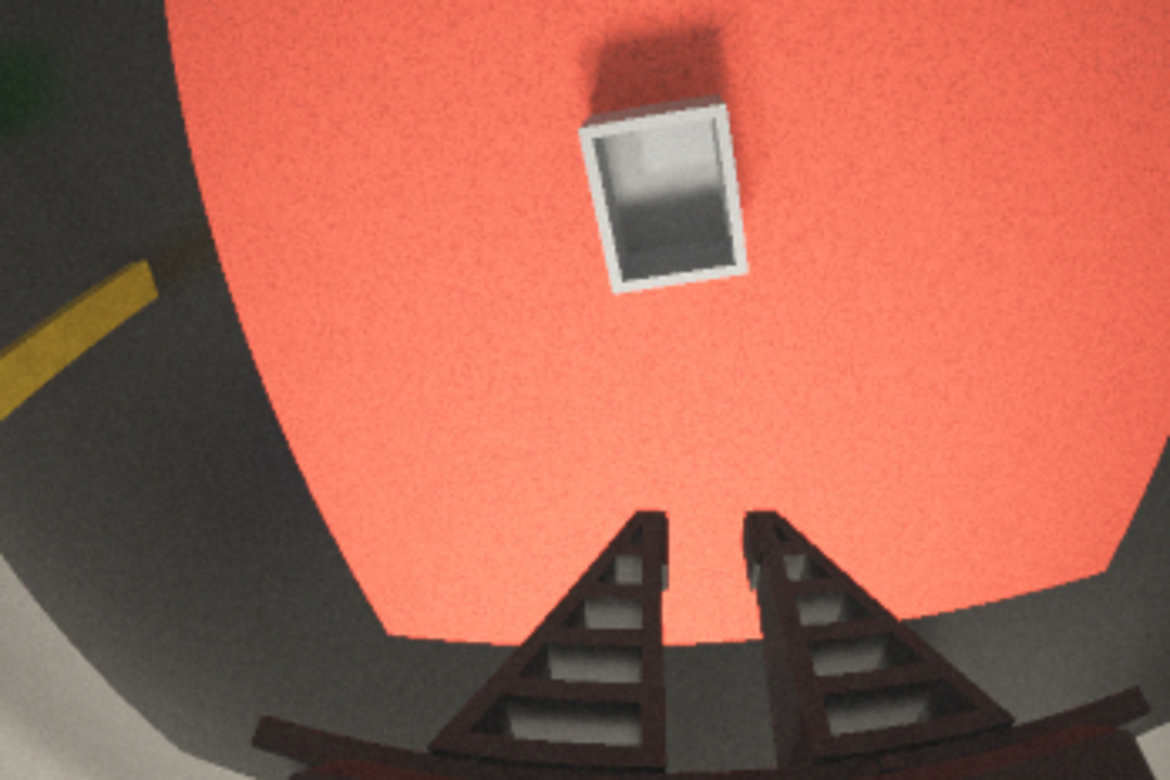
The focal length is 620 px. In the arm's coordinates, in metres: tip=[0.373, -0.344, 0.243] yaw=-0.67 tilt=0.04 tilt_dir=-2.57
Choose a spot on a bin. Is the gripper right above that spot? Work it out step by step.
Bin: at (664, 193)
Where the gripper would land: (672, 171)
Gap right in the image ≈ -0.005 m
Gap up in the image ≈ -0.015 m
Image right, in the arm's axes = (cos(yaw), sin(yaw)) = (cos(-0.67), sin(-0.67)) = (0.784, -0.621)
Image up, in the arm's axes = (-sin(yaw), cos(yaw)) = (0.621, 0.784)
Move = gap right × image right + gap up × image up = -0.005 × (0.784, -0.621) + (-0.015) × (0.621, 0.784) = (-0.013, -0.009) m
New position = tip + move = (0.373, -0.344) + (-0.013, -0.009) = (0.360, -0.353) m
Length of the move = √((-0.013)² + (-0.009)²) = 0.016 m
Lined up (within 0.02 m)? 0.016 < 0.02, so yes
